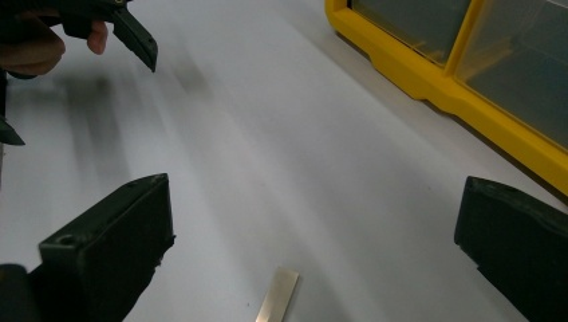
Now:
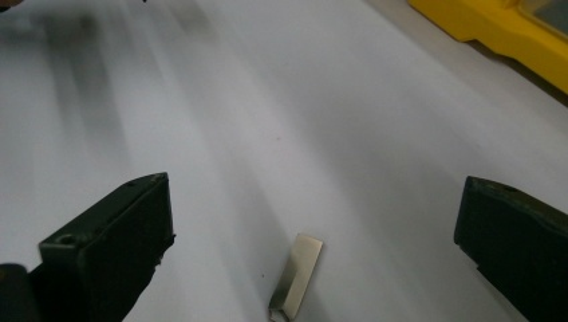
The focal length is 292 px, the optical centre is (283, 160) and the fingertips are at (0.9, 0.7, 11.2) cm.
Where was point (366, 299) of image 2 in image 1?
out of view
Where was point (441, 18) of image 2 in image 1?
[398, 80]
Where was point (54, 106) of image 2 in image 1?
[71, 154]
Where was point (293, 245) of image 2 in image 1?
[273, 277]
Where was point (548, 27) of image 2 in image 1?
[477, 93]
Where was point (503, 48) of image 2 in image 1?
[446, 107]
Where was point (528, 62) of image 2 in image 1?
[466, 118]
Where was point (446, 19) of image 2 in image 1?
[402, 81]
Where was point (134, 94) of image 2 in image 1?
[141, 145]
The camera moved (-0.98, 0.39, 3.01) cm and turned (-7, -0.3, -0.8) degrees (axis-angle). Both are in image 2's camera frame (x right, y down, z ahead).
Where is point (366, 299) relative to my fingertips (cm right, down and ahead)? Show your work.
In image 1: out of view, so can't triangulate
Depth by eye ≈ 12.0 cm
Right of the camera = (x − centre x) × depth / focal length = (366 − 283) × 12.0 / 292 = 3.4 cm
Down from the camera = (y − centre y) × depth / focal length = (299 − 160) × 12.0 / 292 = 5.7 cm
Offset = (right, down, depth) − fingertips = (3.4, 5.7, 12.0) − (0.9, 0.7, 11.2) = (2.5, 5.0, 0.8) cm
Is that point where the fingertips would close? no
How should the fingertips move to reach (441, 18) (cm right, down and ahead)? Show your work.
In image 1: (398, 80)
Lens distortion: small
Corrected for the turn = (398, 80) rotated by (7, 0.3, 0.8) degrees = (406, 42)
Shift in x = 406 − 441 = -35 px
Pixels from centre = 406 − 283 = 123 px
Depth = (focal length × move right − pixels from centre × move ahead) / shift = (292 × (-0.98) − 123 × 3.01) / (-35) = (-286.16 − 370.23) / (-35) = -656.39 / (-35) = 18.8 cm
Right of the camera = (x − centre x) × depth / focal length = (441 − 283) × 18.8 / 292 = 10.2 cm
Down from the camera = (y − centre y) × depth / focal length = (18 − 160) × 18.8 / 292 = -9.1 cm
Offset = (right, down, depth) − fingertips = (10.2, -9.1, 18.8) − (0.9, 0.7, 11.2) = (9.3, -9.8, 7.6) cm
Is that point where the fingertips would close? no
